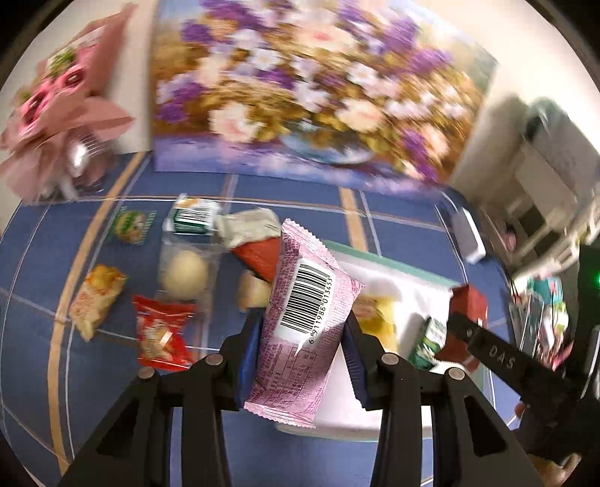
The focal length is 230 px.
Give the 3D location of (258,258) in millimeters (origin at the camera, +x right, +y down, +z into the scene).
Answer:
(-49, 1, 273)

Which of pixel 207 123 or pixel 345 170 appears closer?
pixel 207 123

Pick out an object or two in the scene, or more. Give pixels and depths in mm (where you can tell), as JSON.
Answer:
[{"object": "green-white packet", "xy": [193, 217], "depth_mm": 280}, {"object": "red packet", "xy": [161, 333], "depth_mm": 177}, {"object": "white tray", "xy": [420, 285], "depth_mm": 321}, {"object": "pink snack packet", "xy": [306, 311], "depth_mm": 99}, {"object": "orange-yellow packet", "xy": [98, 300]}]

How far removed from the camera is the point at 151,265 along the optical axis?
0.850ft

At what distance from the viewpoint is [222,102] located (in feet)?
0.927

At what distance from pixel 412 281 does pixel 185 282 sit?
12.21 inches

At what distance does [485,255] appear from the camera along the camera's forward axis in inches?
14.72

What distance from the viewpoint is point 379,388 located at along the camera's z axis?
0.211 feet

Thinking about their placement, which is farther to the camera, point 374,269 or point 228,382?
point 374,269

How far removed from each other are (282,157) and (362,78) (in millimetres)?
193

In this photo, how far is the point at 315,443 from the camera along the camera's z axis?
18.7 cm

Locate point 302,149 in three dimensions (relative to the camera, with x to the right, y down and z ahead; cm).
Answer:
(0.6, -18.0, 35.6)

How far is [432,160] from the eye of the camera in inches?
14.50

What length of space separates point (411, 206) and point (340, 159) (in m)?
0.186

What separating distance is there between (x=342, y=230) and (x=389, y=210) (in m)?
0.127

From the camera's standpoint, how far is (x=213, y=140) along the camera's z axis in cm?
32.9

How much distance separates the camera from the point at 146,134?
0.355 metres

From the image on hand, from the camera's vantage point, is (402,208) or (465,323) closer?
(465,323)
